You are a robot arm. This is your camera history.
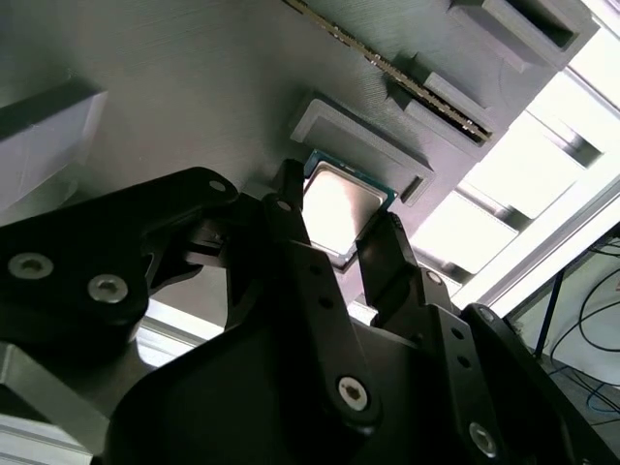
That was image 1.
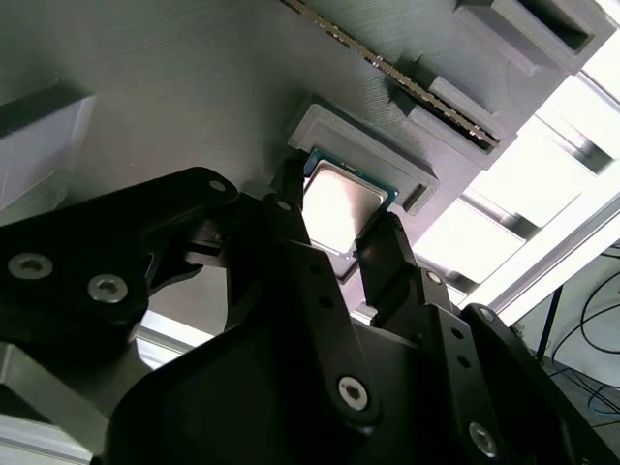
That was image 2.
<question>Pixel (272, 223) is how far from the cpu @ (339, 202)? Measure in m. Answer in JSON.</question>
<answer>{"answer_m": 0.050}</answer>
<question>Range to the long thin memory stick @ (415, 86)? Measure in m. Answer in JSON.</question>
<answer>{"answer_m": 0.113}</answer>
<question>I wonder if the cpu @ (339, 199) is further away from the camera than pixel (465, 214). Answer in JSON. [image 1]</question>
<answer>{"answer": false}</answer>
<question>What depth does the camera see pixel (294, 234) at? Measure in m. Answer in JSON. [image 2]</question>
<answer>{"answer_m": 0.102}</answer>
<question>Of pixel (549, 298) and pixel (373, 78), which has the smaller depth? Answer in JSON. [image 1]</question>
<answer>{"answer": "pixel (373, 78)"}</answer>
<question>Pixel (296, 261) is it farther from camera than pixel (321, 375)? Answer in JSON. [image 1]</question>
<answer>{"answer": true}</answer>
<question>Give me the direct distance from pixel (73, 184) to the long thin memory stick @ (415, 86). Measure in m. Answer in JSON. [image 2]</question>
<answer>{"answer_m": 0.138}</answer>
